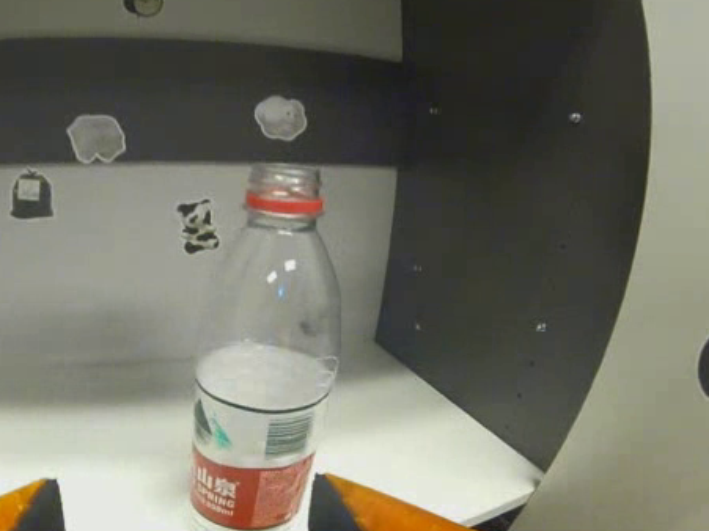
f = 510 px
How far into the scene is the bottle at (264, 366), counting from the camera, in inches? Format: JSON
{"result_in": 8.0}
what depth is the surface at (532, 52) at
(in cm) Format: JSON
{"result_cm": 32.3}
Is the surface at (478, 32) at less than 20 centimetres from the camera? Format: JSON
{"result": false}
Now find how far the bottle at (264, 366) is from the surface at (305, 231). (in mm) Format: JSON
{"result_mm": 66}
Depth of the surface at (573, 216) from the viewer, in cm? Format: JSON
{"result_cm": 31.7}
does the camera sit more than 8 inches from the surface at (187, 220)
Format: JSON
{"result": true}
